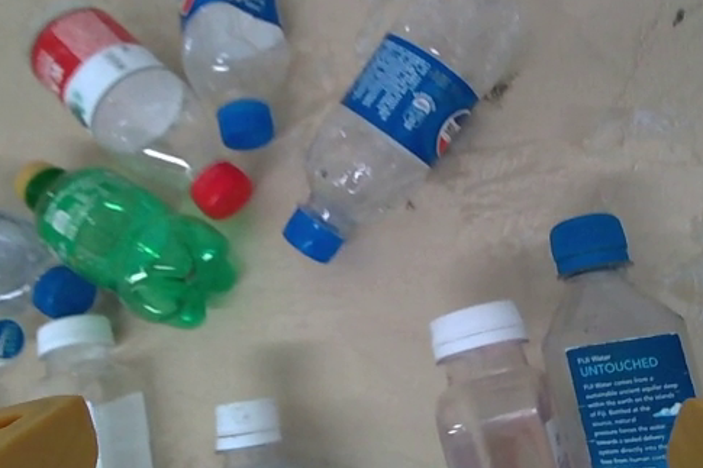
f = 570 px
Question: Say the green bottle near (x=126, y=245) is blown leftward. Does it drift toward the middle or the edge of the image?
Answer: the edge

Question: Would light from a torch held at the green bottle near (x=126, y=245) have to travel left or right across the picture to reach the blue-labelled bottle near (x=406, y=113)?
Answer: right

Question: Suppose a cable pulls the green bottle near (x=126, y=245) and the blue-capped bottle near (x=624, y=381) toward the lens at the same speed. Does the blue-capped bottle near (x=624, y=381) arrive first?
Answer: yes

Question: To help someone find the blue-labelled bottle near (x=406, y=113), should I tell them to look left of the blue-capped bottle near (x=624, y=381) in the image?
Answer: yes

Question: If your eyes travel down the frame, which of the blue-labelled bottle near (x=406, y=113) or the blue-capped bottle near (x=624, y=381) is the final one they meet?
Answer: the blue-capped bottle

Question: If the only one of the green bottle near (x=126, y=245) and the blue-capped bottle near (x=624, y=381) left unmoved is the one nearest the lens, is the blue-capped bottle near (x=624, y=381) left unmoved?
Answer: yes

